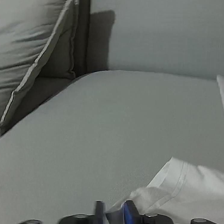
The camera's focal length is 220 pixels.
Of the two, the sofa @ (81, 128) and point (185, 156), the farther is the sofa @ (81, 128).
Of the two, point (70, 134) and point (218, 23), the farther is point (218, 23).
Of the two, point (135, 2) and point (18, 152), the farther is point (135, 2).
Point (53, 18) appears at a camera distance of 55 cm.
